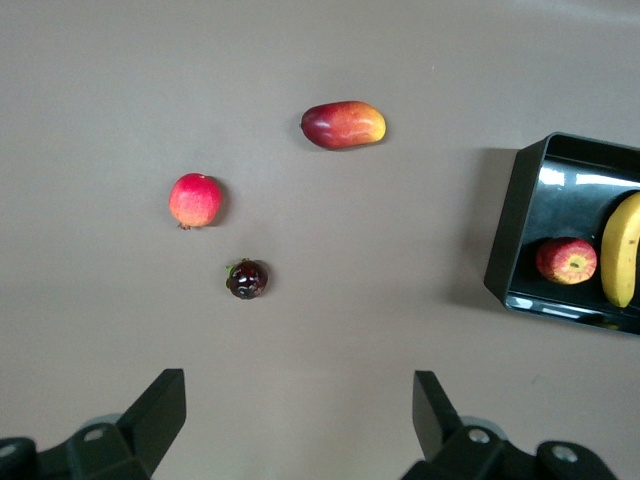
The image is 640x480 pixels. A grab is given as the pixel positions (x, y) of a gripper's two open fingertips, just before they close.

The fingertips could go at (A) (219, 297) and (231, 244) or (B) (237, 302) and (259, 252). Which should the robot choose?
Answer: B

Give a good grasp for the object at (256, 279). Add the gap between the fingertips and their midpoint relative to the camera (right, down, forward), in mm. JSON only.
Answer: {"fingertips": [[232, 260], [266, 295]], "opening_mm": 79, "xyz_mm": [-117, 53, 616]}

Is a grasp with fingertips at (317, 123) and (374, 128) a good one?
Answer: No

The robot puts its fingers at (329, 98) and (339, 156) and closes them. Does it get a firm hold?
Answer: Yes

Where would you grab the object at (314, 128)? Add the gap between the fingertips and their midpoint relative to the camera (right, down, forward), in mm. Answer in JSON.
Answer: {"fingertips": [[339, 97], [346, 155]], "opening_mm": 84, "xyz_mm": [29, -175, 576]}

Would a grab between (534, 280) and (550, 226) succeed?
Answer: No

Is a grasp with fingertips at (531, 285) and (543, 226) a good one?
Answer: No

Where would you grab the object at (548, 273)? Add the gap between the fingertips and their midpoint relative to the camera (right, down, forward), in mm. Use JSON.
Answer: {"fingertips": [[551, 287], [572, 230]], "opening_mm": 90, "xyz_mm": [357, 22, 576]}

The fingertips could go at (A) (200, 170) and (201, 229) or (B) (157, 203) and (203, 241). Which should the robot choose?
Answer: A

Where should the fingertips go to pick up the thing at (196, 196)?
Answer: [[194, 170], [200, 229]]

